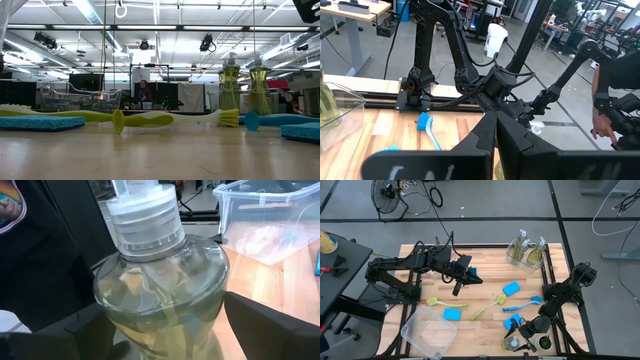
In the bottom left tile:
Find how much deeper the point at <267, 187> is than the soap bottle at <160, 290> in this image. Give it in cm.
The point at <267, 187> is 36.1 cm farther back.

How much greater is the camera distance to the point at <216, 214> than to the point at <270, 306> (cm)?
I'd say 34.5 cm.

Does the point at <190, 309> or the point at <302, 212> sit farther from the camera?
The point at <302, 212> is the more distant one.

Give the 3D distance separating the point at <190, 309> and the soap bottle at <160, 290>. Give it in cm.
approx 1.8 cm

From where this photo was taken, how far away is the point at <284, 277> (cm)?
Roughly 31.4 cm.

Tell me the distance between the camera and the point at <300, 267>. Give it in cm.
About 32.7 cm from the camera.

